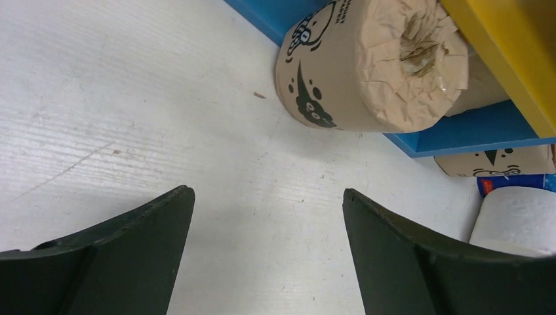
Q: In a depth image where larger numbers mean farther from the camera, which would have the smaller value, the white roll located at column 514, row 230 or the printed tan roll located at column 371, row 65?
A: the printed tan roll
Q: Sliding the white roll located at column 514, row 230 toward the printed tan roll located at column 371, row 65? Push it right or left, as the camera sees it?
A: left
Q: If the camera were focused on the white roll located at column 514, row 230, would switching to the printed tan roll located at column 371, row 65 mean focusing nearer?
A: yes
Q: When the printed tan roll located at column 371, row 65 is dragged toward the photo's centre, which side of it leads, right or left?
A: left
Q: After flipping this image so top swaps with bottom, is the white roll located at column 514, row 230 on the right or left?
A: right
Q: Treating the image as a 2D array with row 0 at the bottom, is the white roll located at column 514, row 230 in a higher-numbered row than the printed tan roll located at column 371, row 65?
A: no
